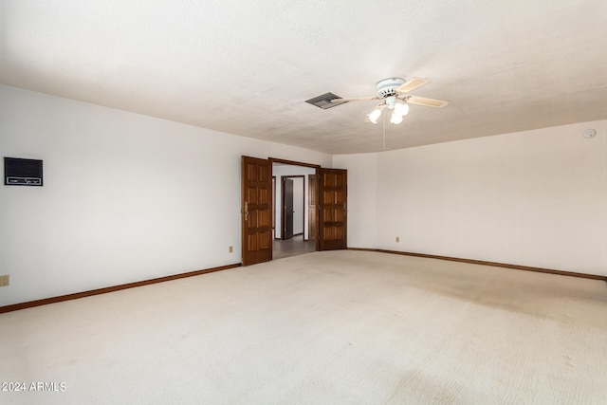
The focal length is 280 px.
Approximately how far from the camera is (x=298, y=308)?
3.17m

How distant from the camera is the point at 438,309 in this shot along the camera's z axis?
3158mm

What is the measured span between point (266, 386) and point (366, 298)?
195 cm

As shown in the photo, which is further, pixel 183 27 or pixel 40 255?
pixel 40 255

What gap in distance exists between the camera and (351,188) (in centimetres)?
732

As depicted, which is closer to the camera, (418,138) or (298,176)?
(418,138)

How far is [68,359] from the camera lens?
216 centimetres

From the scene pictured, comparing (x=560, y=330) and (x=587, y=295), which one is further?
(x=587, y=295)

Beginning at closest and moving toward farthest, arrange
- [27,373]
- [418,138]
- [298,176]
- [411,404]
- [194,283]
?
1. [411,404]
2. [27,373]
3. [194,283]
4. [418,138]
5. [298,176]

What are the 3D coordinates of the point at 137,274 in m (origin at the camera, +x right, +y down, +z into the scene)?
(-2.45, 1.06, 4.09)

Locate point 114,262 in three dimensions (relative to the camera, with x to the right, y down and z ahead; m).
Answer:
(-2.64, 0.83, 3.87)

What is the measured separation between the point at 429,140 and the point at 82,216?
6.09 m

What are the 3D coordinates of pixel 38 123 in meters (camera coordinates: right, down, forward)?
(-3.15, -0.94, 3.30)

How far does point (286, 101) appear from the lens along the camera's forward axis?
3.49 m

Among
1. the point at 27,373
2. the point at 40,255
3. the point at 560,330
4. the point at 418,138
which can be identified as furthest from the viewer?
the point at 418,138

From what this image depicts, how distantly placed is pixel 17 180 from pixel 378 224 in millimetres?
6469

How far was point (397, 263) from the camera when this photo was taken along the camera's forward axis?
5.56 meters

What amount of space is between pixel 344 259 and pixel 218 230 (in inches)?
105

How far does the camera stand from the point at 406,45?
2.21m

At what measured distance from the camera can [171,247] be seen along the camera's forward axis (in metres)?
4.48

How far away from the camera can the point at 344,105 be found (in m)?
3.59

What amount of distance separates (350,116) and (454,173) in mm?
3148

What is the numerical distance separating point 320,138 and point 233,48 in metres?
3.36
